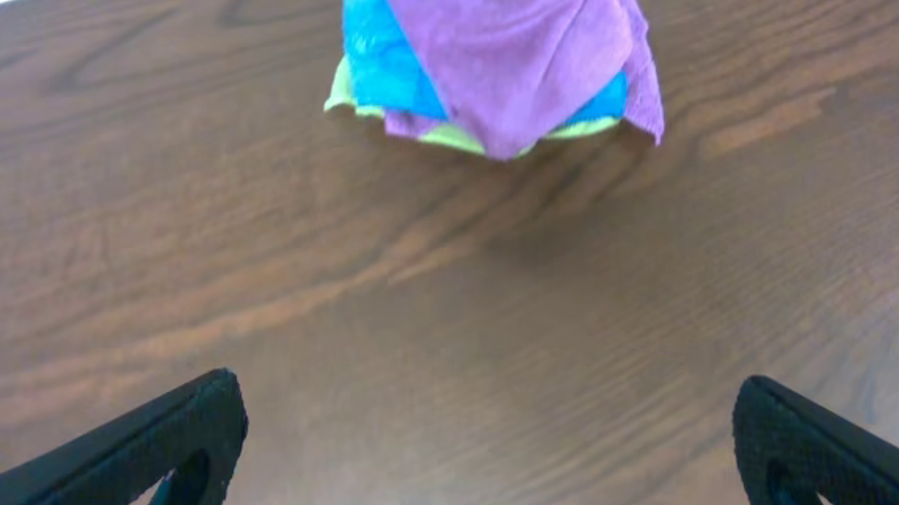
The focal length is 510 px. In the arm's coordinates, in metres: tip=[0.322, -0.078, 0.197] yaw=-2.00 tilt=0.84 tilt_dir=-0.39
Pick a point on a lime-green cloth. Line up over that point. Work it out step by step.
Lime-green cloth: at (447, 135)
Spot straight below the gripper: (499, 438)
Offset right in the picture ≈ -0.034 m
Offset up in the picture ≈ 0.190 m
Picture right, in the arm's axes = (cos(yaw), sin(yaw)) = (cos(-2.00), sin(-2.00)) = (-0.416, -0.909)
Picture up, in the arm's axes = (-sin(yaw), cos(yaw)) = (0.909, -0.416)
Move = offset right * picture right + offset up * picture up = -0.034 * (-0.416, -0.909) + 0.190 * (0.909, -0.416) = (0.187, -0.048) m
Goal = tip + move = (0.322, -0.078) + (0.187, -0.048) = (0.509, -0.126) m
Length of the move = sqrt(0.187^2 + (-0.048)^2) = 0.193 m
Lined up to begin with (within 0.02 m)? 0.193 >= 0.02, so no
